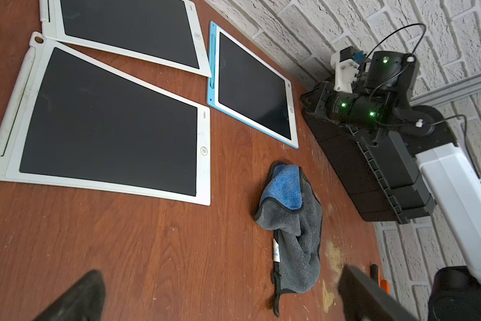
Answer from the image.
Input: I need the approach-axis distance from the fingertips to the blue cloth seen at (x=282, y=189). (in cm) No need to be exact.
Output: 30 cm forward.
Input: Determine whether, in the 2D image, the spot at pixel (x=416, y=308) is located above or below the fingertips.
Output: In the 2D image, the spot at pixel (x=416, y=308) is below the fingertips.
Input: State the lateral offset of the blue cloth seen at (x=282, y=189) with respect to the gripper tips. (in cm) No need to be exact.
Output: Something like 11 cm right.
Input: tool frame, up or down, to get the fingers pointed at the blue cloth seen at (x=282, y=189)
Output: It's down in the gripper's frame.
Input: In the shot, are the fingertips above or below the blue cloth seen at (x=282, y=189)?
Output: The fingertips appear below the blue cloth seen at (x=282, y=189) in the shot.
